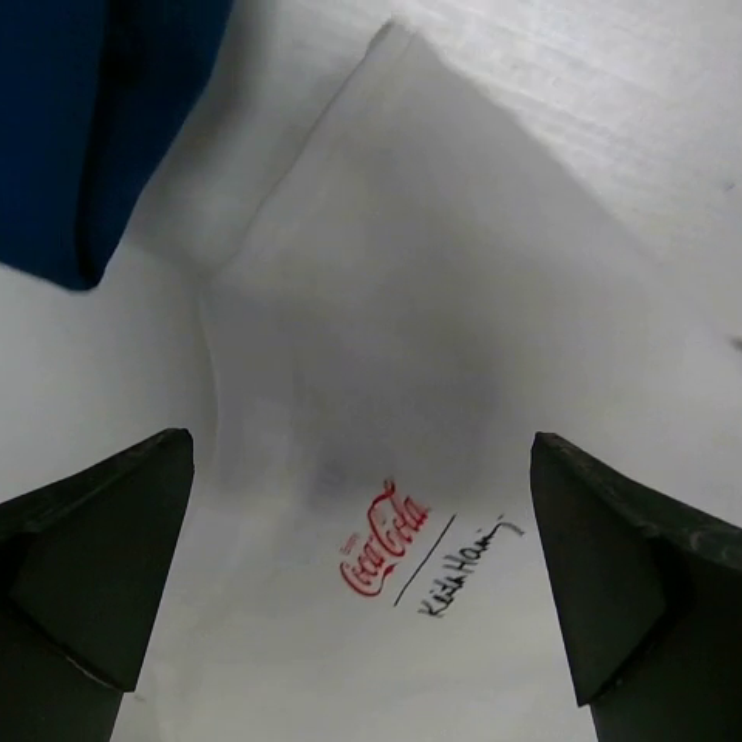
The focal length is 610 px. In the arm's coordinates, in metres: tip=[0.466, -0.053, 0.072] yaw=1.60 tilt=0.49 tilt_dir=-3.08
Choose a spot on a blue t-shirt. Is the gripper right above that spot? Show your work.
Blue t-shirt: at (22, 125)
Spot straight below the gripper: (367, 361)
Offset right in the image: about -0.058 m
Offset up in the image: about 0.074 m
Image right, in the arm's axes = (cos(yaw), sin(yaw)) = (cos(1.60), sin(1.60)) = (-0.029, 1.000)
Image up, in the arm's axes = (-sin(yaw), cos(yaw)) = (-1.000, -0.029)
Move = offset right * image right + offset up * image up = -0.058 * (-0.029, 1.000) + 0.074 * (-1.000, -0.029) = (-0.072, -0.060) m
New position = tip + move = (0.466, -0.053) + (-0.072, -0.060) = (0.394, -0.113) m
Length of the move = sqrt((-0.072)^2 + (-0.060)^2) = 0.094 m
Lined up (within 0.02 m)? 0.094 >= 0.02, so no
